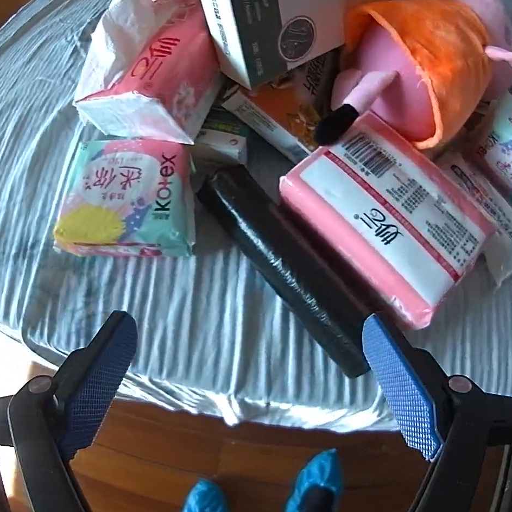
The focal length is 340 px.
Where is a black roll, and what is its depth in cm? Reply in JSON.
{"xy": [325, 304], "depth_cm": 17.0}
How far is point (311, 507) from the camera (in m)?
0.59
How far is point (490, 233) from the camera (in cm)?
16.2
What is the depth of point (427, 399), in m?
0.06
